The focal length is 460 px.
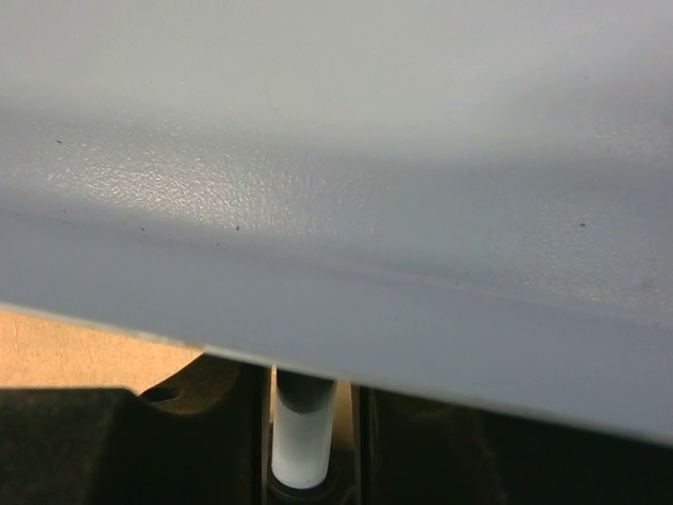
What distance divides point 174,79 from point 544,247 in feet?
0.39

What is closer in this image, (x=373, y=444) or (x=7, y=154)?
(x=373, y=444)

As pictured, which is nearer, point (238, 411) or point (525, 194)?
point (238, 411)

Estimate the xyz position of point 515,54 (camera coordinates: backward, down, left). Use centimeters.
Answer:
(-12.5, -5.3, -4.8)

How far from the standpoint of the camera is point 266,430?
110 mm

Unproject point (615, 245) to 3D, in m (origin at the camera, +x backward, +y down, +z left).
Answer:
(-0.129, -0.002, -0.077)

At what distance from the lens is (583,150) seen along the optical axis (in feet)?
0.42

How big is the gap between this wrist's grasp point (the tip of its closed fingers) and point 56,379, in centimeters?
12.2

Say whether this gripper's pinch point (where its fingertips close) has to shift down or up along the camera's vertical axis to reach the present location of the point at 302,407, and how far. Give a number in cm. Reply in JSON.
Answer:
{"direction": "down", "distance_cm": 2.5}

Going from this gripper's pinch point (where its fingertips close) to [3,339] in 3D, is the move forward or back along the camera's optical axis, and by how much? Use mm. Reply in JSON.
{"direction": "forward", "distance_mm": 33}

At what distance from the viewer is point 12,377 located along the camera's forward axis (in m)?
0.19

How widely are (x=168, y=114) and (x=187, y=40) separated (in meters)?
0.02

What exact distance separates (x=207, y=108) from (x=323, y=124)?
35 mm

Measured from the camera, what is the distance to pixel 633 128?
0.412 ft

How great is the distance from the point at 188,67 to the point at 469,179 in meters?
0.09

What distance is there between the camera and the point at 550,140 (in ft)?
0.42

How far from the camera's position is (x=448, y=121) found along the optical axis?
0.422ft

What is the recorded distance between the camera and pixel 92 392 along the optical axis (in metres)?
0.03

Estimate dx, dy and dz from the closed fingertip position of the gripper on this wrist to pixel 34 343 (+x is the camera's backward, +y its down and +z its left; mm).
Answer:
(-32, 20, 117)

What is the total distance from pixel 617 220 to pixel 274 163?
9.7 cm

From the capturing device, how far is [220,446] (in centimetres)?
6.0

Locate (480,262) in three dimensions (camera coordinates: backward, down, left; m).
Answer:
(-0.130, 0.003, -0.040)

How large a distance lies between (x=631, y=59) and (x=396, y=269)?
0.271 ft

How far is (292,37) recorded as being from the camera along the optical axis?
12.9cm

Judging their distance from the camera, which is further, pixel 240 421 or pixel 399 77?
pixel 399 77
